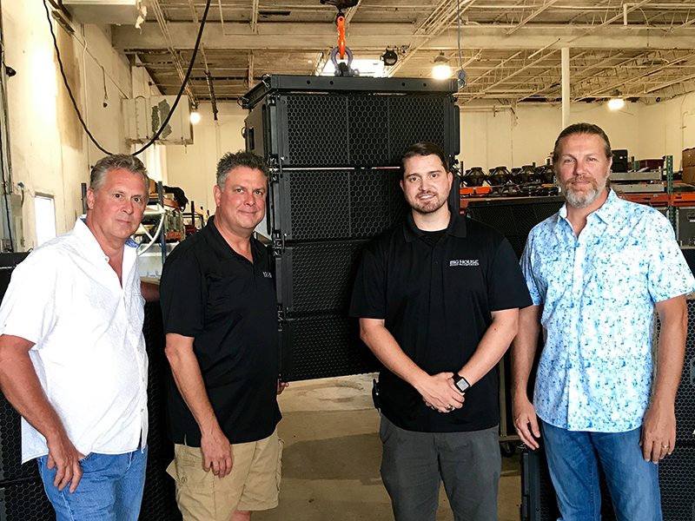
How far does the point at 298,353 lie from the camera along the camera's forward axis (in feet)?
6.72

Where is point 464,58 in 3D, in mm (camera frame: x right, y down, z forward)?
(2478, -4284, 12328)

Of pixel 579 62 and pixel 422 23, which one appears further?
pixel 579 62

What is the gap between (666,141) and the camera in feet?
56.5

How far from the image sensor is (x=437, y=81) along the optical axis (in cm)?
205

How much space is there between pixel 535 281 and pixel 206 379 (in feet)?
3.83

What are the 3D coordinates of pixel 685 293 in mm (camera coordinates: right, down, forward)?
(1042, 103, 1794)

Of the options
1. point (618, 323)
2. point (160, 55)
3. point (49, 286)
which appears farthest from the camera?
point (160, 55)

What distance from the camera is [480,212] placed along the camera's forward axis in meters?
3.69

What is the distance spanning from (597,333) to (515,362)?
336 mm

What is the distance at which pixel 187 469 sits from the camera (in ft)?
6.04

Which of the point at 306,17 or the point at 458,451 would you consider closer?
the point at 458,451

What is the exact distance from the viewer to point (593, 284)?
1.85 m

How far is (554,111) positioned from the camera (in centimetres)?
1802

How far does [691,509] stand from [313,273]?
1.61m

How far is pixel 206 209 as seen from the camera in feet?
52.8

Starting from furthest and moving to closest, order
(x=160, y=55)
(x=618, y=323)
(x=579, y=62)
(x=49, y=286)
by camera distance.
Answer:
(x=579, y=62) > (x=160, y=55) > (x=618, y=323) > (x=49, y=286)

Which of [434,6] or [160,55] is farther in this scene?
[160,55]

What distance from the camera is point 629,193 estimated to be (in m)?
7.05

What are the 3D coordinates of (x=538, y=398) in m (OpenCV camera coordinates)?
(0.66, 0.47, 2.00)

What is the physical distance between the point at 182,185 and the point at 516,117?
1018 cm

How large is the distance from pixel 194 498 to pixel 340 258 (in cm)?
92

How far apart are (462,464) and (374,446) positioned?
2.31 metres
